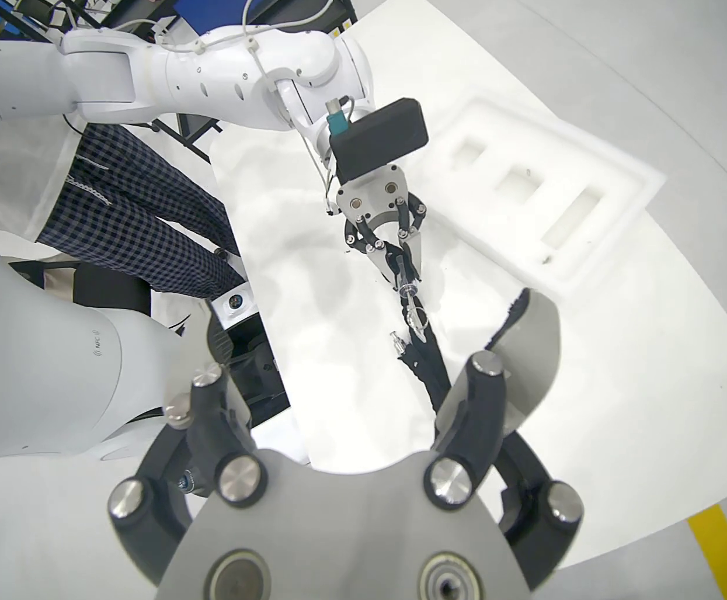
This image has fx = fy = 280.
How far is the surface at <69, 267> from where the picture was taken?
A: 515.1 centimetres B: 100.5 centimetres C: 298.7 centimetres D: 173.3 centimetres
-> B
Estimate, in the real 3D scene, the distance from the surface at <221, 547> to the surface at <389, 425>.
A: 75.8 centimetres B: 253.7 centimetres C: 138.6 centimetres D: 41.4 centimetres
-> D
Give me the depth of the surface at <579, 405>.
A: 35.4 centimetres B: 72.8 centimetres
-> A
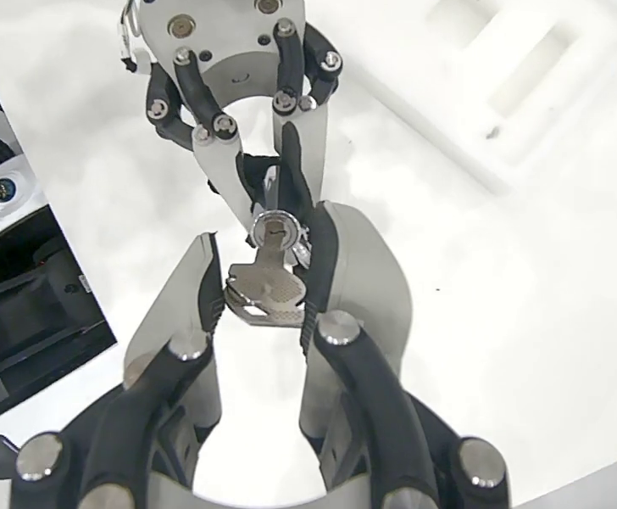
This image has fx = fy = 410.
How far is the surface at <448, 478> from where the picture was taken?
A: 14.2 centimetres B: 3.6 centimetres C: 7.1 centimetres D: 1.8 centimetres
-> C
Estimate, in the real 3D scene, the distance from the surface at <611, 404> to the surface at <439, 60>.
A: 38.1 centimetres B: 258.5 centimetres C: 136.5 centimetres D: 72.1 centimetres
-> A
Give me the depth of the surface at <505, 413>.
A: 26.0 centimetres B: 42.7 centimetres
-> B
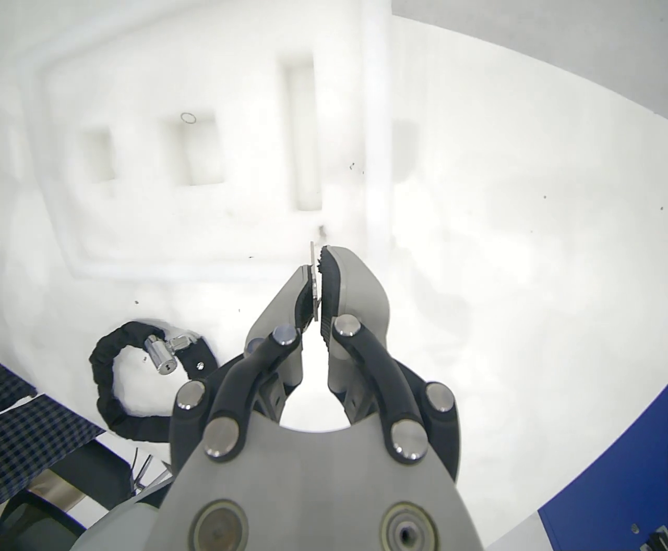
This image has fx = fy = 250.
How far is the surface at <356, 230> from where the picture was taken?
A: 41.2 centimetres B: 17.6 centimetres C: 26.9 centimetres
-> B
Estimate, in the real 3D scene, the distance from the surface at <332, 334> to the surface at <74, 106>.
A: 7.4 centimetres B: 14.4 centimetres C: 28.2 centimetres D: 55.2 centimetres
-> C
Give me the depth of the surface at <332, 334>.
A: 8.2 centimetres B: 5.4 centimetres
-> A
